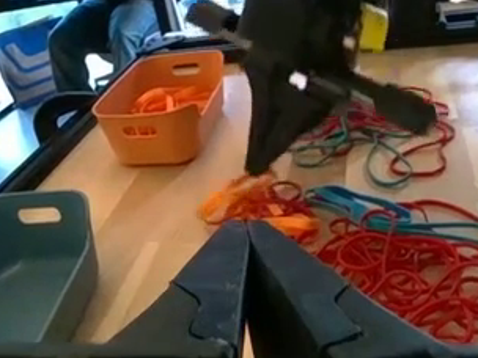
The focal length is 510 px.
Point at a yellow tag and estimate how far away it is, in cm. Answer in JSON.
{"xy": [373, 36], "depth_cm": 33.1}
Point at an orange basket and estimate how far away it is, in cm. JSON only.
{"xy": [159, 138], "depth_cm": 46.2}
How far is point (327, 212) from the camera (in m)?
0.36
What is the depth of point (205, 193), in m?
0.42
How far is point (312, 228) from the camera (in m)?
0.34
